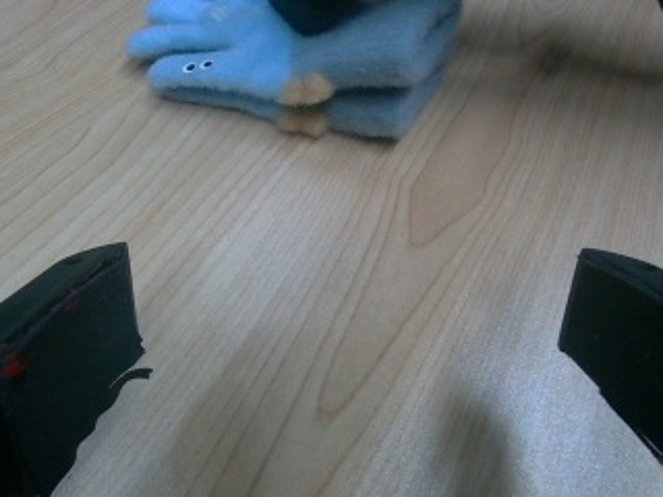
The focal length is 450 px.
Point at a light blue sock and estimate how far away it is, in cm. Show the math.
Pixel: (224, 46)
Endpoints: (129, 52), (442, 52)
Size in the image = 442 − 129 = 313 px
True size ≈ 12.7 cm
Distance from the camera = focal length × true size / size in the image = 450 × 12.7 / 313 = 18.3 cm
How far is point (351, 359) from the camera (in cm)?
11.8
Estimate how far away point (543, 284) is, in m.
0.13
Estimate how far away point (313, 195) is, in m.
0.15
